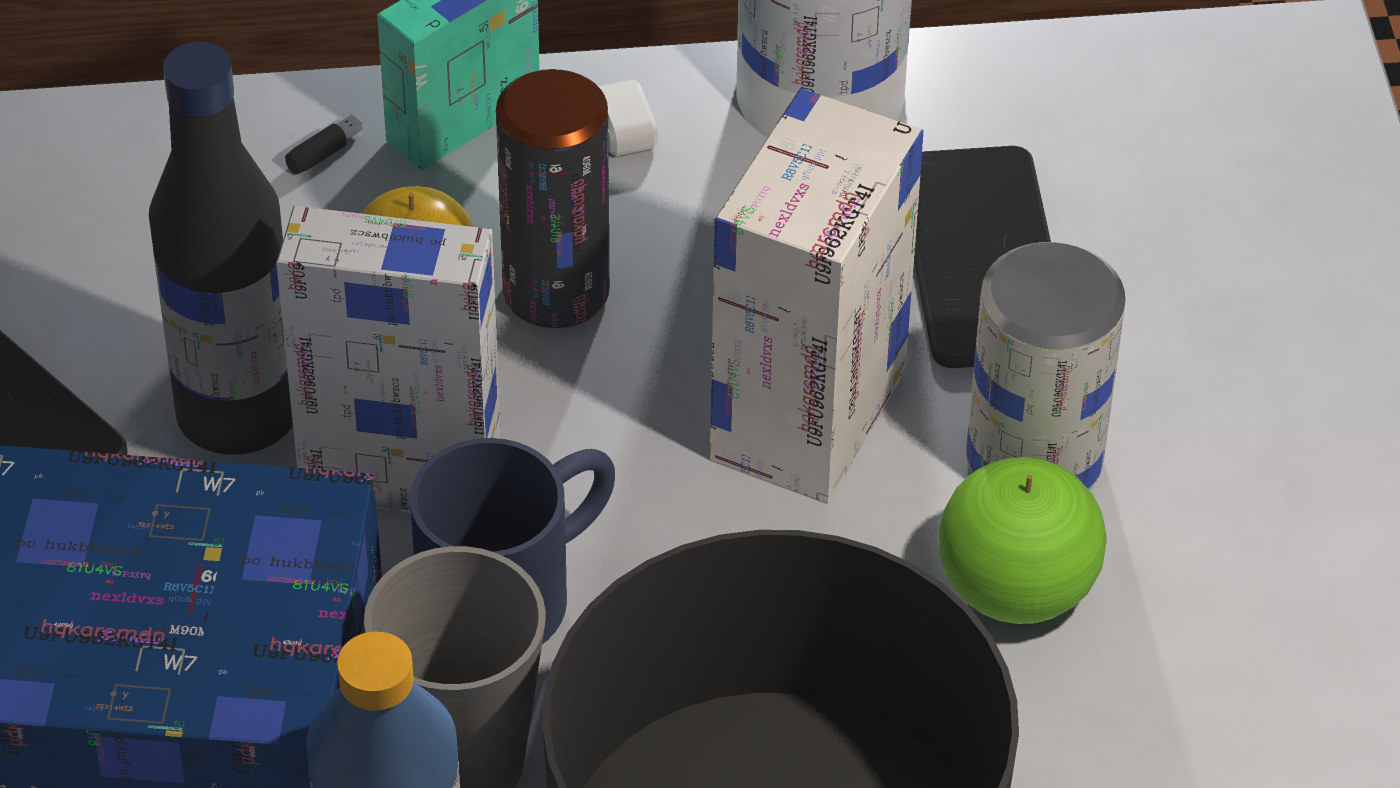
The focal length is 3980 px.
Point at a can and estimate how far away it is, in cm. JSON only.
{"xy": [554, 197], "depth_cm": 189.0}
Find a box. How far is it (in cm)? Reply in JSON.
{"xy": [450, 69], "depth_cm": 200.0}
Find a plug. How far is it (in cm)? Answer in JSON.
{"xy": [629, 118], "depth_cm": 203.4}
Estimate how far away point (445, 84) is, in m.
2.00
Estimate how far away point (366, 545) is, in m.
1.77
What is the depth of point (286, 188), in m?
2.03
